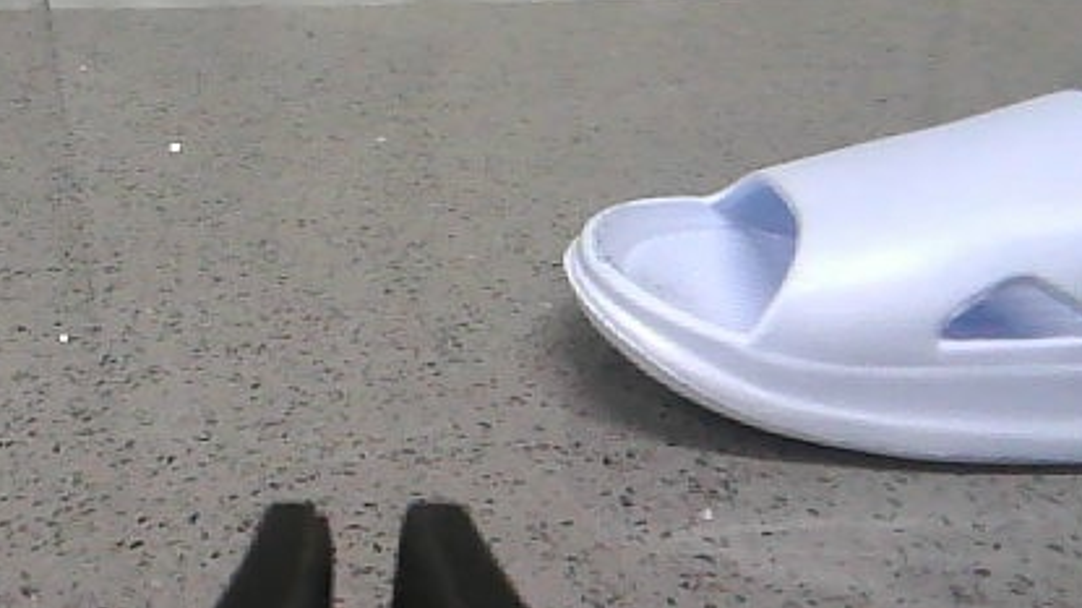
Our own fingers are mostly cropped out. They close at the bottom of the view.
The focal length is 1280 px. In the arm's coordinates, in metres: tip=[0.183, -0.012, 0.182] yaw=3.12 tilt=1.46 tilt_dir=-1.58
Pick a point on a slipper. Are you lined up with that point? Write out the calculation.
Slipper: at (939, 283)
Spot straight below the gripper: below the picture
Offset right in the picture ≈ 0.117 m
Offset up in the picture ≈ 0.142 m
Picture right, in the arm's axes = (cos(yaw), sin(yaw)) = (cos(3.12), sin(3.12)) = (-1.000, 0.022)
Picture up, in the arm's axes = (-sin(yaw), cos(yaw)) = (-0.022, -1.000)
Move = offset right · picture right + offset up · picture up = 0.117 · (-1.000, 0.022) + 0.142 · (-0.022, -1.000) = (-0.120, -0.139) m
Goal = tip + move = (0.183, -0.012) + (-0.120, -0.139) = (0.063, -0.151) m
Distance to move = √((-0.120)² + (-0.139)²) = 0.184 m
Lined up (within 0.02 m)? 0.184 ≥ 0.02, so no
